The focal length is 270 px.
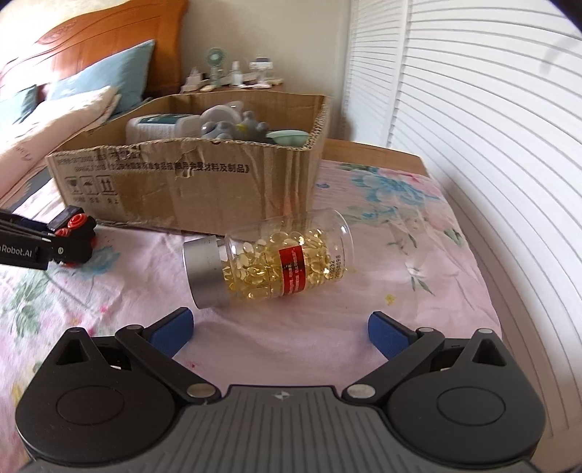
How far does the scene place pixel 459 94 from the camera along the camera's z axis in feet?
1.091

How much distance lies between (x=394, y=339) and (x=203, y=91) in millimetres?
1308

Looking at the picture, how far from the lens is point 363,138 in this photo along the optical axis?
3.264ft

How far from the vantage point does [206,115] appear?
0.286m

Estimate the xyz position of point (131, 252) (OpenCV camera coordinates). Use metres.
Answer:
(-0.119, 0.003, 0.193)

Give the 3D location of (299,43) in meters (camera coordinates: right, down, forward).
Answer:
(0.095, -1.060, 1.104)

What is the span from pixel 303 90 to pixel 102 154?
1.389m

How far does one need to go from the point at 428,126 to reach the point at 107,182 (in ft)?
1.828

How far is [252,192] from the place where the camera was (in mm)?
170

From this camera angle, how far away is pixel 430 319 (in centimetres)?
14.8

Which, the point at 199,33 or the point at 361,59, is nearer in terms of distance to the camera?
the point at 361,59

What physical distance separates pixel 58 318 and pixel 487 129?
0.535 m

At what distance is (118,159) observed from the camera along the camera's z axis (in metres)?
0.169

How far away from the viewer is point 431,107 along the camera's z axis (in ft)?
1.409

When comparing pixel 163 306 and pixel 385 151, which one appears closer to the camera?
pixel 163 306

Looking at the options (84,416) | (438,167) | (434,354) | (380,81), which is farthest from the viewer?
(380,81)

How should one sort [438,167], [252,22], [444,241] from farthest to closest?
[252,22]
[438,167]
[444,241]

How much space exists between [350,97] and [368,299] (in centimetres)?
129.2

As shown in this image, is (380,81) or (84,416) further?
(380,81)

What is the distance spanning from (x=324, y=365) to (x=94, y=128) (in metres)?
0.326

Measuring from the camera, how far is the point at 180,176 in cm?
17.2

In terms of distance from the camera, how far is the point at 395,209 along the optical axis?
23.9 cm

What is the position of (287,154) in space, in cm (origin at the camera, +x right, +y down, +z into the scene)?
(0.4, -5.4, 15.0)
